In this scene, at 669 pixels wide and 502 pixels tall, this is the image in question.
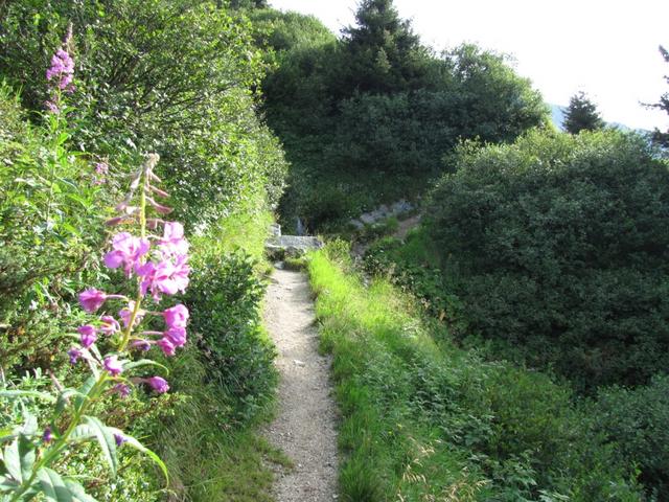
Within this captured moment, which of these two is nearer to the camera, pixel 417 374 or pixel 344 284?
pixel 417 374

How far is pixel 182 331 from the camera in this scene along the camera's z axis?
173 centimetres

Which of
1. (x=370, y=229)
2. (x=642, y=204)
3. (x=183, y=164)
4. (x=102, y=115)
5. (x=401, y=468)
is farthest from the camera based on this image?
(x=370, y=229)

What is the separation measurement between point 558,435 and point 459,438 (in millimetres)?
1303

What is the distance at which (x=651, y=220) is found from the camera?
1050 cm

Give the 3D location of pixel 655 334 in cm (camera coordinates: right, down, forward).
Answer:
(575, 149, 913)

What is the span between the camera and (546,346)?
31.1 ft

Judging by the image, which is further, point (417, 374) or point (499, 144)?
point (499, 144)

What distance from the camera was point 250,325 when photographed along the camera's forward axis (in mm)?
5141

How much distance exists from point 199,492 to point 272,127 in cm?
1685

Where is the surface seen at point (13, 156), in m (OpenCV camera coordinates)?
(-2.12, -0.62, 3.37)

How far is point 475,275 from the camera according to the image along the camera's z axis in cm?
1116

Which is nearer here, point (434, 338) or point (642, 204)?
point (434, 338)

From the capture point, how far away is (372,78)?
1872 cm

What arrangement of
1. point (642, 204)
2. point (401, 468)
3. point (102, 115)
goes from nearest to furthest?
point (401, 468), point (102, 115), point (642, 204)

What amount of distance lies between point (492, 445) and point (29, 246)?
14.8ft

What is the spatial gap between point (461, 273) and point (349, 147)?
7.98 meters

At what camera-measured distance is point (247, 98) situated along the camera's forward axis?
958 cm

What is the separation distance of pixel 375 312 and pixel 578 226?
5.73 m

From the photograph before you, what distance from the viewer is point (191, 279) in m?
4.84

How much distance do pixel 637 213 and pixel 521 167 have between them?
2.65 meters

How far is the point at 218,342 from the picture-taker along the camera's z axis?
4672 mm

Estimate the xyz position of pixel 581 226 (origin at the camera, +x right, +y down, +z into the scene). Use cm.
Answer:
(520, -52, 1073)
